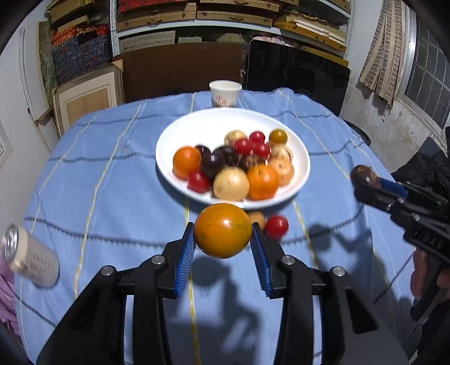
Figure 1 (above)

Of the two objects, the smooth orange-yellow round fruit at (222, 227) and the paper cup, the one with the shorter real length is the smooth orange-yellow round fruit.
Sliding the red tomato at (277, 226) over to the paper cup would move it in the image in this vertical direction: up.
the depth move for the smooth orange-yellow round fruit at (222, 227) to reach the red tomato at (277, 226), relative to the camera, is farther
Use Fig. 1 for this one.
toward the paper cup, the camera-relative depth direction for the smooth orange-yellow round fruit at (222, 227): farther
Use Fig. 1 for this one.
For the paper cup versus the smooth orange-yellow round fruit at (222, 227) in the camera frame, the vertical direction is up.
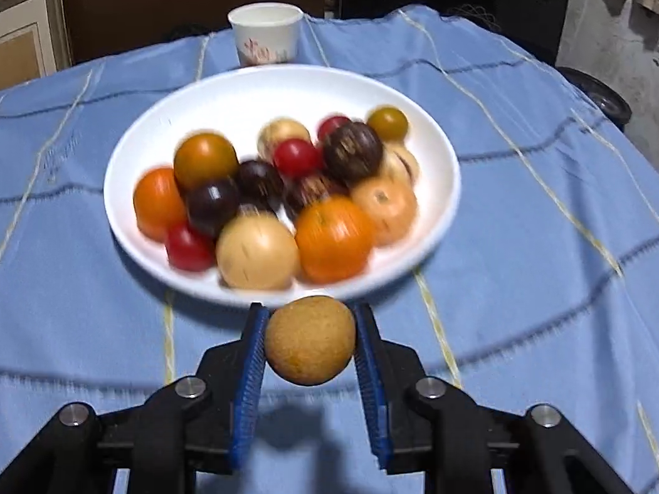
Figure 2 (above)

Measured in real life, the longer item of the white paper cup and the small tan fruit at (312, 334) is the white paper cup.
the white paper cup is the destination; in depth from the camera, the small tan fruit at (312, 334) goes farther
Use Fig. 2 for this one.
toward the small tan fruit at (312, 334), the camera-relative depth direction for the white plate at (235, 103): closer
